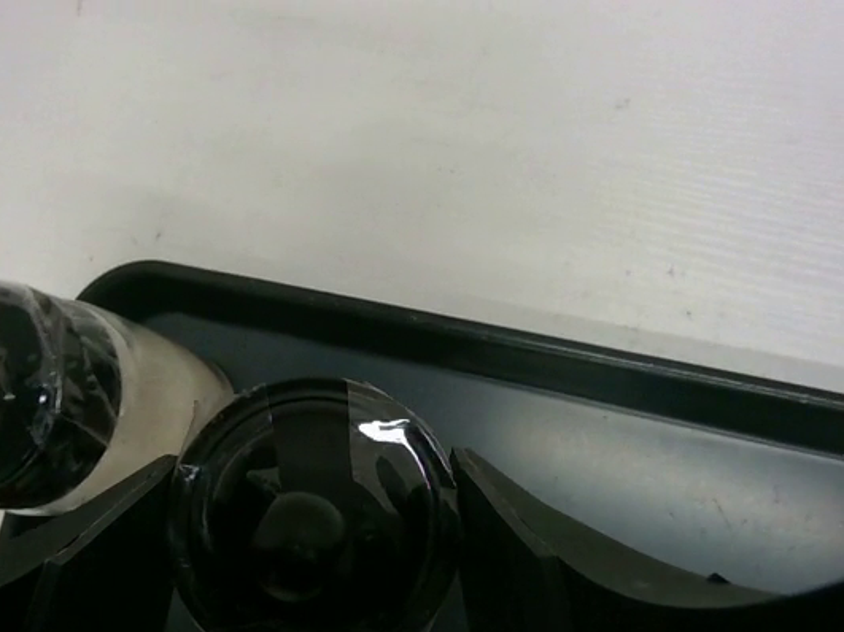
Horizontal alignment with the black rectangular tray at (711, 469) requires moving which way, left or right? Use a full sentence.
From the hand's current position, the black rectangular tray at (711, 469) is to the right.
if the hand moves 80mm straight ahead, does it still fall short of the black rectangular tray at (711, 469)
True or false?
false
